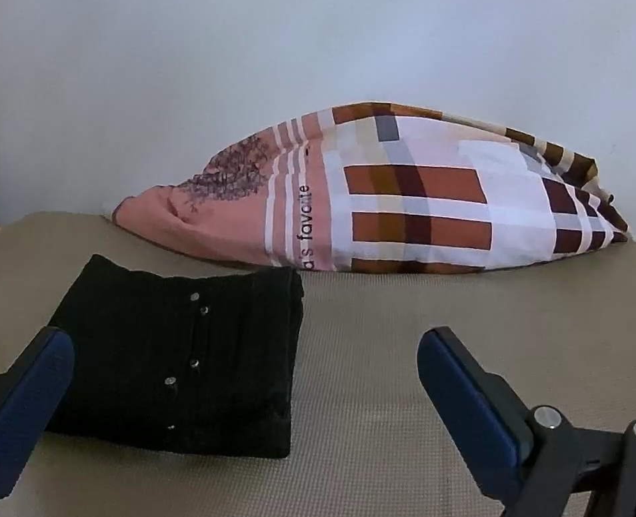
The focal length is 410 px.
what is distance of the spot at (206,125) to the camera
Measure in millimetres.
roughly 613 millimetres
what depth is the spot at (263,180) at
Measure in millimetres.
roughly 523 millimetres
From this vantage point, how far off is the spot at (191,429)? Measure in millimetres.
roughly 285 millimetres
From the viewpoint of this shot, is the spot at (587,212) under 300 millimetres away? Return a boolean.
false
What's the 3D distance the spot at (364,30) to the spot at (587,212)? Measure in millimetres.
roughly 408 millimetres
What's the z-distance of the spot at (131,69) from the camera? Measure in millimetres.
roughly 566 millimetres
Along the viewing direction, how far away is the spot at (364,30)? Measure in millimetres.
roughly 513 millimetres
